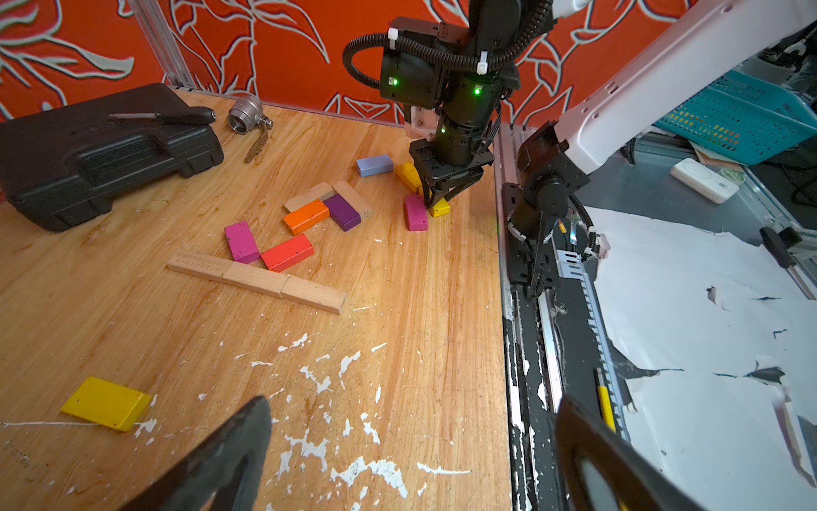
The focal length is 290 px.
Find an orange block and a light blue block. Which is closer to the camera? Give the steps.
Orange block: at (304, 217), depth ≈ 42.2 cm
Light blue block: at (372, 165), depth ≈ 50.5 cm
Compare the depths: 42.2 < 50.5
Answer: orange block
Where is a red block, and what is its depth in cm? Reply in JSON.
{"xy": [293, 251], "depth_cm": 38.3}
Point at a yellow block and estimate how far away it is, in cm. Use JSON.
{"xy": [106, 403], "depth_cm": 26.6}
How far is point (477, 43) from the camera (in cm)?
27.3
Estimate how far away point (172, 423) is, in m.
0.272
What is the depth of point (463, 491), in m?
0.261
